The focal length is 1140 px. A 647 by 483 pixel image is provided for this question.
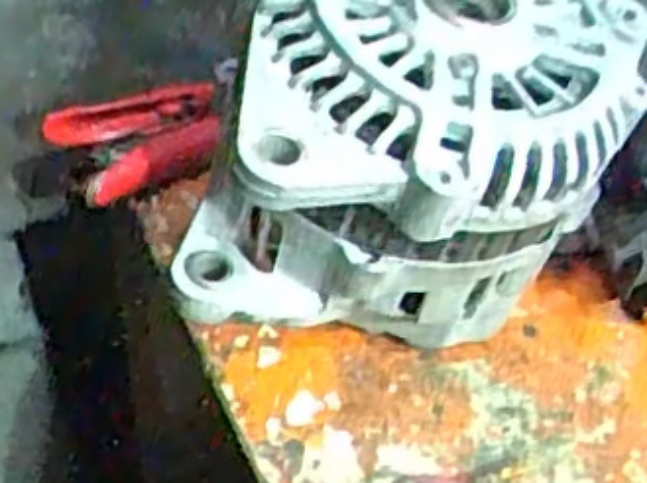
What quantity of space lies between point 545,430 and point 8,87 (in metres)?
0.292

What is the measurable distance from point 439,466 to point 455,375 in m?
0.044

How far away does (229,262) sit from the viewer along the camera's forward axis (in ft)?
1.355

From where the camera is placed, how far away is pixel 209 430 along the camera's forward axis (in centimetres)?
70.4

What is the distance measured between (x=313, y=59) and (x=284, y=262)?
8.0cm

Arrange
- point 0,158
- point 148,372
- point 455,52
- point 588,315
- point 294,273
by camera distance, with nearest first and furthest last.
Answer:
point 455,52 → point 294,273 → point 588,315 → point 0,158 → point 148,372

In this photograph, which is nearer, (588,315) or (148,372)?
(588,315)

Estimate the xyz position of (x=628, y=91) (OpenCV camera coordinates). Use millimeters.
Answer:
(106, -52, 400)

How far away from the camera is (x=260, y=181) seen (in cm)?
34.4

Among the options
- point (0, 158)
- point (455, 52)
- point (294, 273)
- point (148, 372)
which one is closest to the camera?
point (455, 52)

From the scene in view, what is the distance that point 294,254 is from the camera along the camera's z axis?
40.9cm

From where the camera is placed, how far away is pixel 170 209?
1.691 feet

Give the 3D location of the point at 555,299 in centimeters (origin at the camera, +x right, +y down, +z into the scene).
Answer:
(9.6, 2.4, 47.5)

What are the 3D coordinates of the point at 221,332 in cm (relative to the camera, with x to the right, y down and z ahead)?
(-4.0, 3.6, 44.9)

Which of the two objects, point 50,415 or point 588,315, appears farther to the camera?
point 50,415

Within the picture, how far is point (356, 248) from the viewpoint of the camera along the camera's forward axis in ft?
1.278

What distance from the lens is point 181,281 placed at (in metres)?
0.407

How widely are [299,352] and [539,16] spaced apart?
0.157m

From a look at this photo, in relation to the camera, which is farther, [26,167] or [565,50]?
[26,167]

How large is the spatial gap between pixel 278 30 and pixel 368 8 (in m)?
0.032

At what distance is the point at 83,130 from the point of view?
52.6 cm

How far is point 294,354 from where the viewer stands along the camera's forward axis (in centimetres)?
45.1

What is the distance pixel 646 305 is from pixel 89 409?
36.6 centimetres
